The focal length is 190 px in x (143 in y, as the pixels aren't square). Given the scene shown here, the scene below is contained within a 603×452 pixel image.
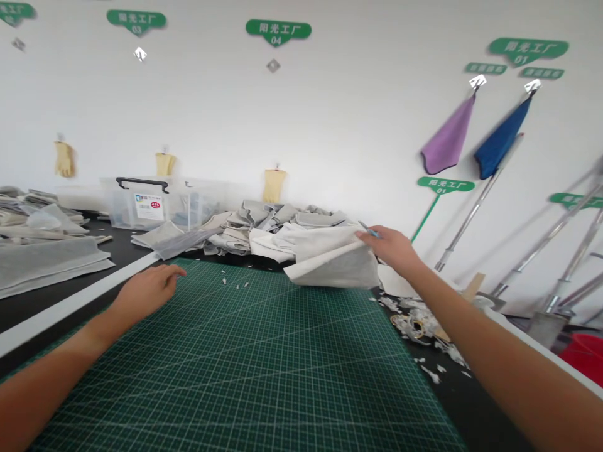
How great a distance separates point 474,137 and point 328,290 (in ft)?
4.27

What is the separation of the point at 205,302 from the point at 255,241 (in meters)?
0.32

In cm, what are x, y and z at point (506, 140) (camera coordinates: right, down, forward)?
(105.6, -59.2, 117.1)

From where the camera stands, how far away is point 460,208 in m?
1.44

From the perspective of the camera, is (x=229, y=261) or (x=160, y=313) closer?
(x=160, y=313)

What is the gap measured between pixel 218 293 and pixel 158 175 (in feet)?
4.27

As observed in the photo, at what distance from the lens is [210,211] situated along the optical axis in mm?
1026

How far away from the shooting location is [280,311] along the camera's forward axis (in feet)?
1.46

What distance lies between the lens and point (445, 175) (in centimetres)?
129.7

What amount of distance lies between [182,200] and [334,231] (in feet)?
2.90

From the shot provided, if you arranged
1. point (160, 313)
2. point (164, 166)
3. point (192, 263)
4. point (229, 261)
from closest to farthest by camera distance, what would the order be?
1. point (160, 313)
2. point (192, 263)
3. point (229, 261)
4. point (164, 166)

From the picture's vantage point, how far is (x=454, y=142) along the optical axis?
115.0 centimetres

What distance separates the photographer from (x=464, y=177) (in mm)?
1309

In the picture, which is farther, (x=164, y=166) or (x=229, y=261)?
(x=164, y=166)

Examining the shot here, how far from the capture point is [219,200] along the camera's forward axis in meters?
1.10

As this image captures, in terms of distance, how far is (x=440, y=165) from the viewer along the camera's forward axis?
1.22 meters

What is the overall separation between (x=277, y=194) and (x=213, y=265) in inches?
31.81

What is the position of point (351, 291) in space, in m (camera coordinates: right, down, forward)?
(0.137, 0.249, 0.587)

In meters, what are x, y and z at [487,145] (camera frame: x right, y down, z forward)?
(0.968, -0.567, 1.170)

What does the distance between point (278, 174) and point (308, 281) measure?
97.4cm

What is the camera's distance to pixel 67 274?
405 mm

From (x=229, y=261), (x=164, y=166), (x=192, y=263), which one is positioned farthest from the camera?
(x=164, y=166)

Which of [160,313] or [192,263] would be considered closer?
[160,313]
